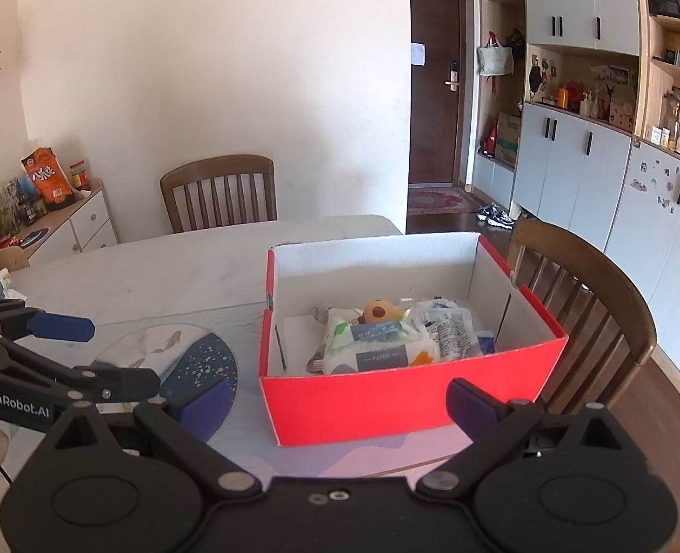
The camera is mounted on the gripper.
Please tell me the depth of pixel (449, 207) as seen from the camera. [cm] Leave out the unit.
276.8

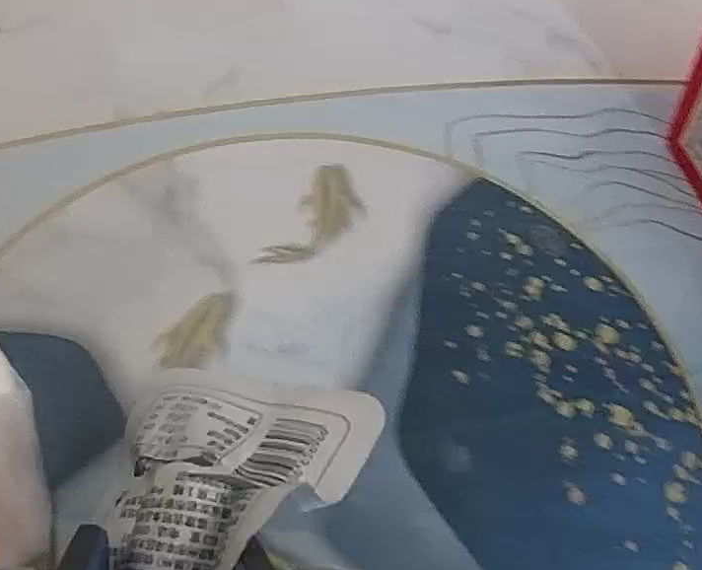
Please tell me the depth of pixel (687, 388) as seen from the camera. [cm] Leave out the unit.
22.3

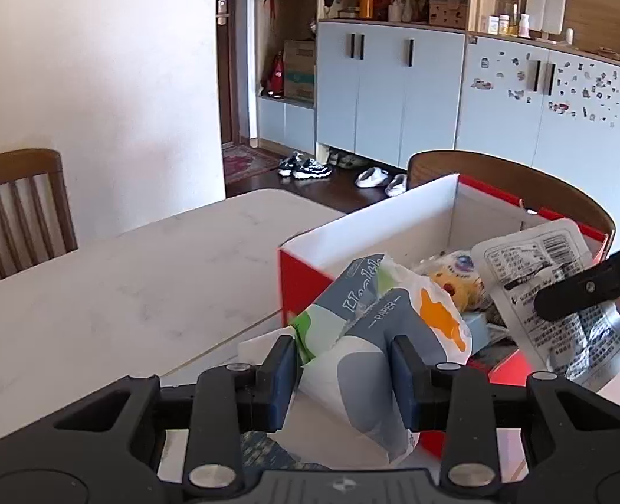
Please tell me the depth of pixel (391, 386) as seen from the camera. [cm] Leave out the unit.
13.2

